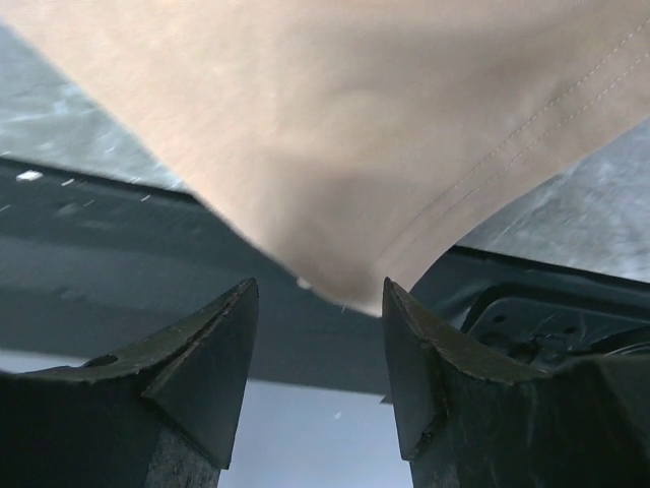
**Which is further off, the spot at (621, 404) or the spot at (388, 420)?**
The spot at (388, 420) is deeper.

**What's the distance to the spot at (95, 324) from the camera position (inches)?**
That's 7.8 in.

**What's the depth of the spot at (159, 362) in this frame (inches)?**
Close to 3.0 in.

**Can you tell me whether the spot at (326, 278) or the spot at (240, 292) is closer to the camera?**
The closer one is the spot at (240, 292).

